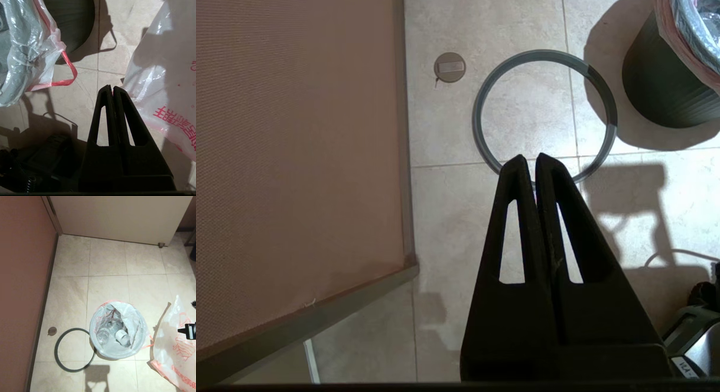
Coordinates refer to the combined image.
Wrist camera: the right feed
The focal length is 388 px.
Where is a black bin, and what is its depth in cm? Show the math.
Location: (669, 97)
Endpoints: (629, 48), (712, 120)
Size in pixels = sqrt((712 - 629)**2 + (120 - 48)**2) = 110 px
Real size ~ 18.3 cm
Depth = focal length * real size / size in pixels = 388 * 18.3 / 110 = 64.5 cm
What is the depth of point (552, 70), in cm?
71.8
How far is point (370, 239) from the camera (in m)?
0.478
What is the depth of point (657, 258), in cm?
67.3
